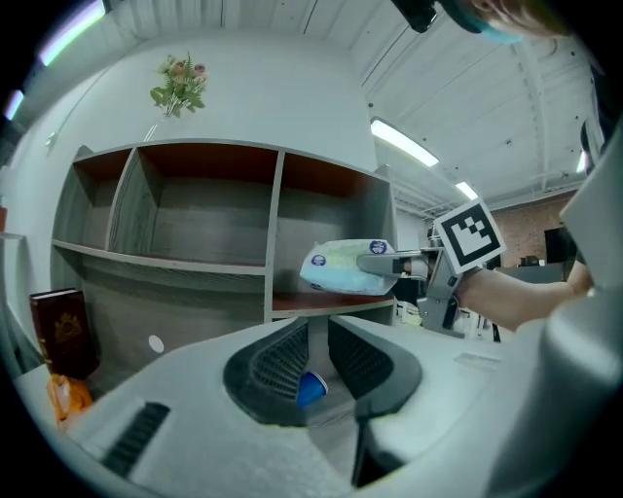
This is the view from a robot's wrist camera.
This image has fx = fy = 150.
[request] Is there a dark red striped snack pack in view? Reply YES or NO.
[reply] NO
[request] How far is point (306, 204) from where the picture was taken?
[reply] ~37.4 centimetres
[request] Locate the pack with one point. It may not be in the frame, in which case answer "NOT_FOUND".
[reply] (346, 268)
